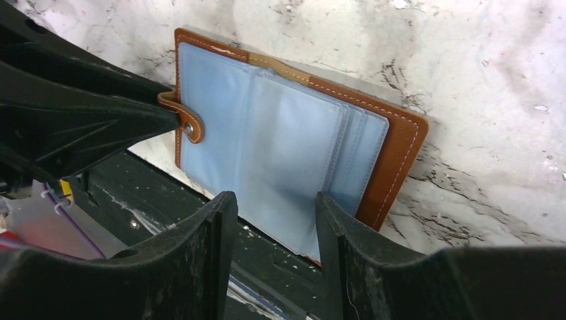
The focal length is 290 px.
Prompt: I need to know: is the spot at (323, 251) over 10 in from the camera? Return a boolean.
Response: False

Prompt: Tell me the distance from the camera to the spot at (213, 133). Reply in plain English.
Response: The depth is 7 in.

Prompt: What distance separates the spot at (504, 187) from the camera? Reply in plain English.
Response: It's 5 in away.

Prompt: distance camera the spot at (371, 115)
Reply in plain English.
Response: That's 5 in.

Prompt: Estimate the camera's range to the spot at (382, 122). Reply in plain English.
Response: I'd say 5 in.

